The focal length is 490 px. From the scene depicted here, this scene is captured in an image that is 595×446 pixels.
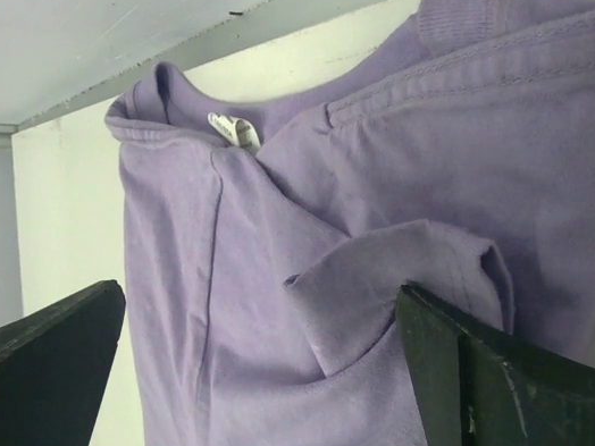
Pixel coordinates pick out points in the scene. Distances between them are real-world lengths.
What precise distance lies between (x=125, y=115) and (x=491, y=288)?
0.726 feet

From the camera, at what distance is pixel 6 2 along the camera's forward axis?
0.709 feet

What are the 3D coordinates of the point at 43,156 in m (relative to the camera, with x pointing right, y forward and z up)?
(-0.258, 0.485, 0.068)

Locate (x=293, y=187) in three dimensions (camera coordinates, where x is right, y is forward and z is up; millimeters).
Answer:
(-2, 178, 13)

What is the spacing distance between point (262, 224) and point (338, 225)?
0.132 feet

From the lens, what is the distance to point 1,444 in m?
0.084

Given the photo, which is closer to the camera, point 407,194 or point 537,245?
point 537,245

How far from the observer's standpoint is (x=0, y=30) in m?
0.254

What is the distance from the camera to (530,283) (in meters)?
0.119

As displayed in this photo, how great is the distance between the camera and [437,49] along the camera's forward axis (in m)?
0.133

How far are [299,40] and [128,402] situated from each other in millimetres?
283

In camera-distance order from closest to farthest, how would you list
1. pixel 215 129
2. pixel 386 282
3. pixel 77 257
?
pixel 386 282 → pixel 215 129 → pixel 77 257

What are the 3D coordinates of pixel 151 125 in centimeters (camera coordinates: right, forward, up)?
(-7.5, 24.7, 5.0)

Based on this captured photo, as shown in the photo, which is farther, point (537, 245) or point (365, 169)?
point (365, 169)

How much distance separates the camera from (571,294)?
0.113 m

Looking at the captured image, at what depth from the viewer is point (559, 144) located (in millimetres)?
111

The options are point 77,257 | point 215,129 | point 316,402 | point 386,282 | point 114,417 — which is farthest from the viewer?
point 77,257

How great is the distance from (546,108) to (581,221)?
2.7 cm

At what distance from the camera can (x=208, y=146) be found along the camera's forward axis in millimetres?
217

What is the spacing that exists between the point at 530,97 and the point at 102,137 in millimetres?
309

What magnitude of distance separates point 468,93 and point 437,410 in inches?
3.11

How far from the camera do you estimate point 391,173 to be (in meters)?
0.146

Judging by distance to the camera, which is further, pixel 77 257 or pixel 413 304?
pixel 77 257
